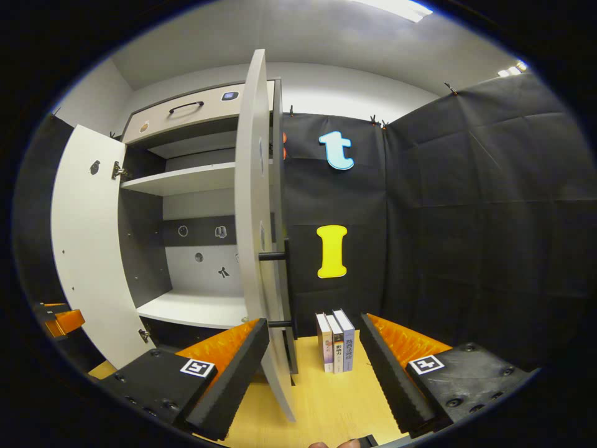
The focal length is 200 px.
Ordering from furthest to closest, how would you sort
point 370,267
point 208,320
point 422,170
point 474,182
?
point 370,267 → point 422,170 → point 474,182 → point 208,320

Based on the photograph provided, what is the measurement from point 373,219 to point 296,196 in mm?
453

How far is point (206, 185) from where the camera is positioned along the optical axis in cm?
61.8

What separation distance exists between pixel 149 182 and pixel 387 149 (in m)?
1.24

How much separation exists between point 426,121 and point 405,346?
3.865ft

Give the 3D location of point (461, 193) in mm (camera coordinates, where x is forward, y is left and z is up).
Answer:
(650, -710, 161)

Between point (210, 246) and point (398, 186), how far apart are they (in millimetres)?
1014

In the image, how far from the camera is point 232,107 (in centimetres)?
42.2

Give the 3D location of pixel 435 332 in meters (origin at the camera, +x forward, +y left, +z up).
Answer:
(0.688, -0.686, -0.623)

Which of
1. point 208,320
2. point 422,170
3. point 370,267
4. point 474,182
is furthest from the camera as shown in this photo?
point 370,267

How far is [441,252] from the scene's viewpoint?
2.478 ft

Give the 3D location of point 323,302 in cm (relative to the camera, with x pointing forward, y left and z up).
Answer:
(102.8, -13.6, -49.3)

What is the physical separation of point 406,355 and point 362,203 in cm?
106.1

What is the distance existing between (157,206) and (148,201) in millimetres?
62

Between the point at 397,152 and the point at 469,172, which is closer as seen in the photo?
the point at 469,172

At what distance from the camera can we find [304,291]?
101.5 centimetres

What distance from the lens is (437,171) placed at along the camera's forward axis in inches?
30.29

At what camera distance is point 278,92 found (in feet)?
1.42

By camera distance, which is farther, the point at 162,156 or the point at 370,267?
the point at 370,267

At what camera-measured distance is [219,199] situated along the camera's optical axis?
0.72 meters

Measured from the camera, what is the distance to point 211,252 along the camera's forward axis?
2.360ft

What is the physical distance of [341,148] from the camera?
1.06m

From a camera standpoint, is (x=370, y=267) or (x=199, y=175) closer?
(x=199, y=175)
